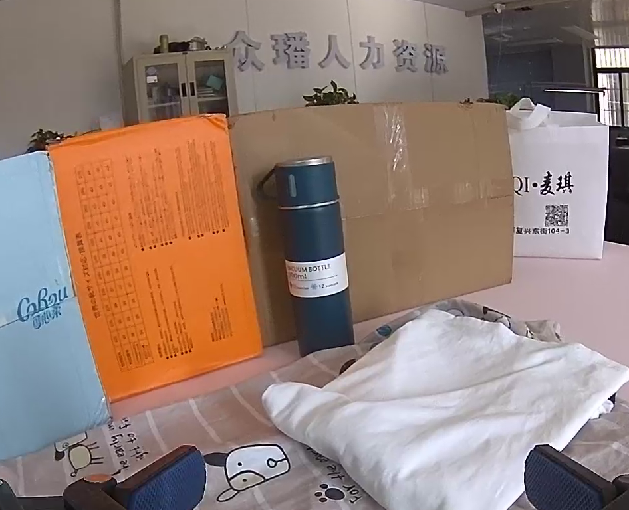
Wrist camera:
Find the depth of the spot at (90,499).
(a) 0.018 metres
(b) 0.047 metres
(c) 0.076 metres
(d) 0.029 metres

(c)

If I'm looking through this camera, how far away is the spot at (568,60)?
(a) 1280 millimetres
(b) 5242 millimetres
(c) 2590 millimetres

(b)

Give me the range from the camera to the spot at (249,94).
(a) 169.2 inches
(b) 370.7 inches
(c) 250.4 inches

(a)

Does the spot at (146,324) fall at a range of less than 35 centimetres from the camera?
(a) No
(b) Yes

(a)

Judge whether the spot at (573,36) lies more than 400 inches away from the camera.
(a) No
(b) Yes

(a)

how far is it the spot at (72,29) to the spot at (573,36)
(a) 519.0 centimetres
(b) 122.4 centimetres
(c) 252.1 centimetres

(a)

